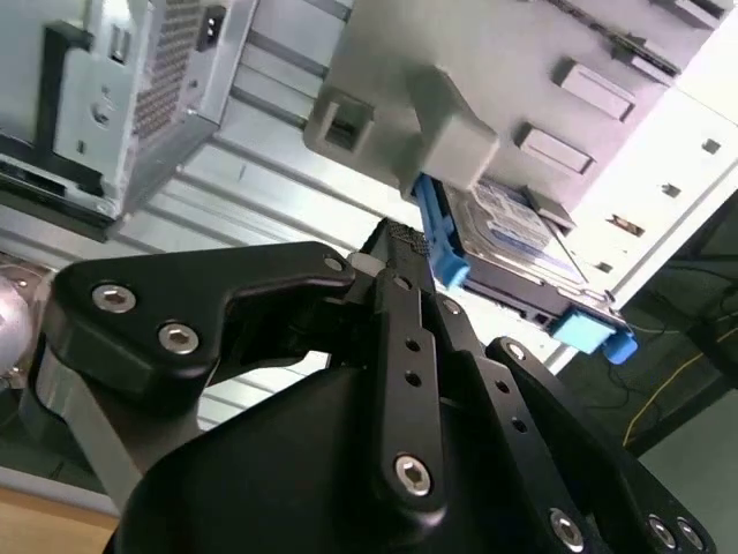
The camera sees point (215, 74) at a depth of three hundred nine millimetres.
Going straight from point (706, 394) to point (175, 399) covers one thousand nine hundred fifty-seven millimetres.
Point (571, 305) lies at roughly two hundred thirty-three millimetres from the camera.
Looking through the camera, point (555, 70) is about three hundred seven millimetres away.
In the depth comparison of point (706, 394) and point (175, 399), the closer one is point (175, 399).
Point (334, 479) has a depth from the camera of sixty-six millimetres.
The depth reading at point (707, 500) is one thousand four hundred eighty-five millimetres.
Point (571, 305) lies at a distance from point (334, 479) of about two hundred millimetres.
